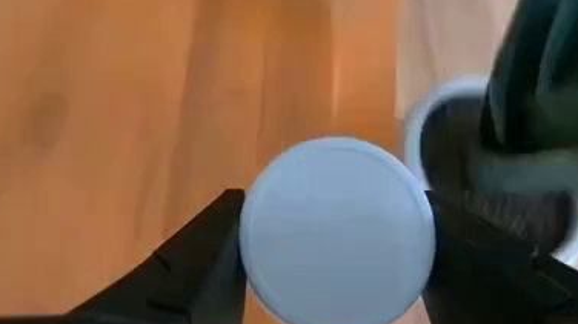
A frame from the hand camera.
distance from camera to the white pill bottle at column 338, row 237 (cm)? Tell me briefly. -> Roughly 9.0 centimeters.
whats closer to the camera pixel column 425, row 274 or pixel column 259, row 71
Answer in a sentence. -> Pixel column 425, row 274 is closer to the camera.
Depth estimate for pixel column 314, row 157, please. [cm] Tell me briefly. -> About 9.4 centimeters.
Which one is deeper in the image, pixel column 156, row 105 or pixel column 484, row 186? Answer in a sentence. -> Pixel column 156, row 105 is further.
Please tell me the depth of pixel column 108, row 160 as seen from the camera. [cm] Answer in a sentence. -> The camera is 24.9 centimeters from pixel column 108, row 160.
